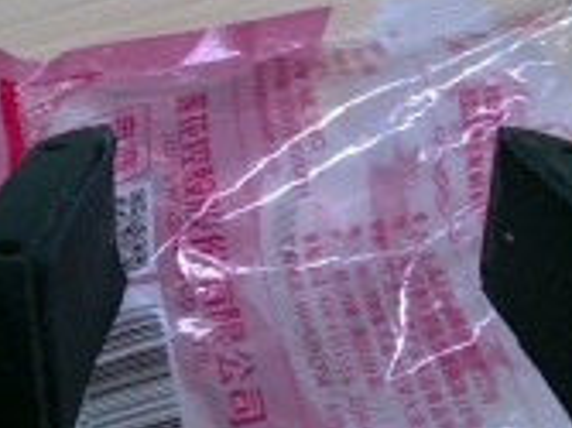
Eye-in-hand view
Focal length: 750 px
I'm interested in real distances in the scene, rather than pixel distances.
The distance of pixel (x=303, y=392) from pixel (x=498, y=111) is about 7.7 cm.
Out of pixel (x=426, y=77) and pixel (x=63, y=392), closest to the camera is pixel (x=63, y=392).
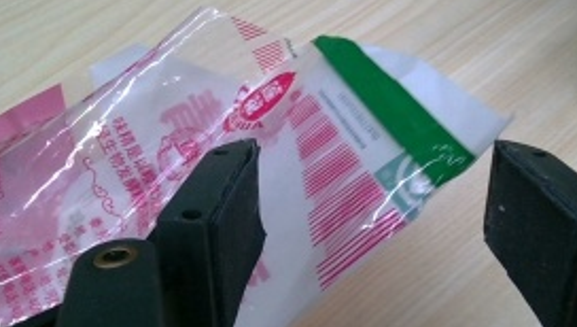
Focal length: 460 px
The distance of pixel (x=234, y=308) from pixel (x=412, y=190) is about 5.1 cm.
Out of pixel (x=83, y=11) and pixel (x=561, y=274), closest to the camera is pixel (x=561, y=274).
